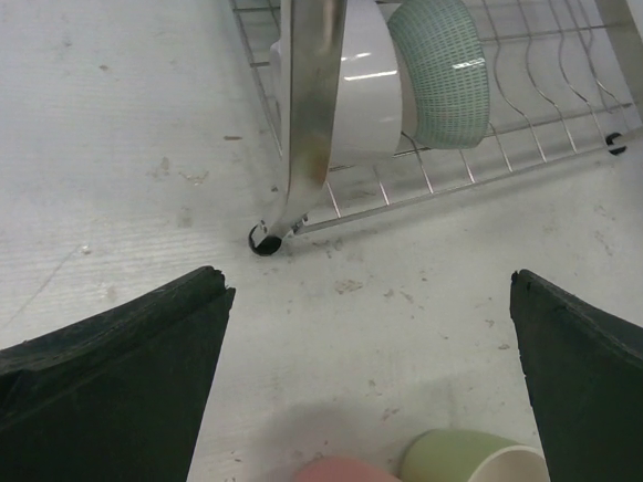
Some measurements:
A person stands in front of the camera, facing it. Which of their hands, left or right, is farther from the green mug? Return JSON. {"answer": "right"}
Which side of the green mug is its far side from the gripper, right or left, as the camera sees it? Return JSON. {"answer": "right"}
